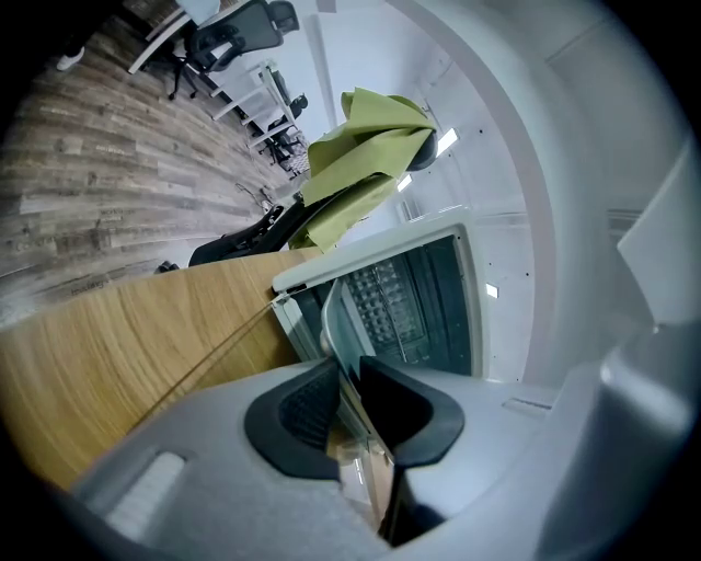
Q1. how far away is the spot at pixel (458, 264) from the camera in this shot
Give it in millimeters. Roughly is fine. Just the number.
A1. 187

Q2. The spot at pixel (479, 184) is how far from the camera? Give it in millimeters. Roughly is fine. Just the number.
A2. 2262

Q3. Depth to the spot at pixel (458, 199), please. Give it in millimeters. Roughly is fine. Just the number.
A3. 2996

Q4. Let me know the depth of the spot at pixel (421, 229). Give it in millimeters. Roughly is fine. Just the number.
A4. 166

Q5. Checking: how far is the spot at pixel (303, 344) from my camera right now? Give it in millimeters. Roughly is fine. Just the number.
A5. 188

